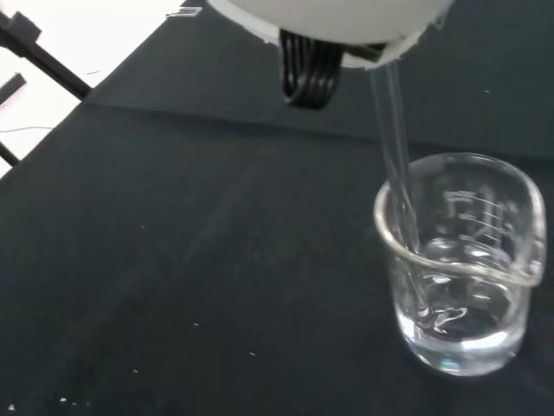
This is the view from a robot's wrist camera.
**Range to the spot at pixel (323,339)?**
roughly 31.1 centimeters

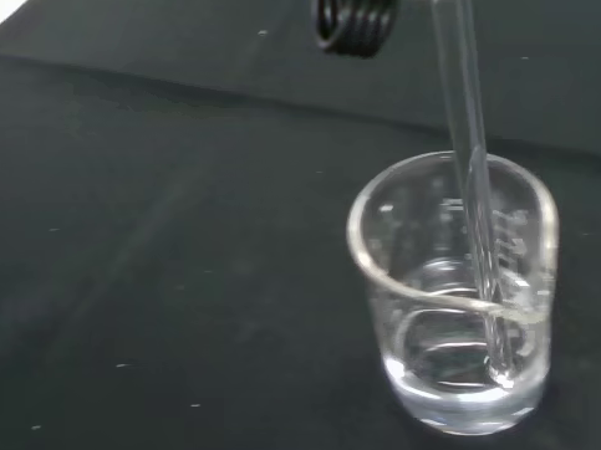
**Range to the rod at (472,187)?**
roughly 28.3 centimeters

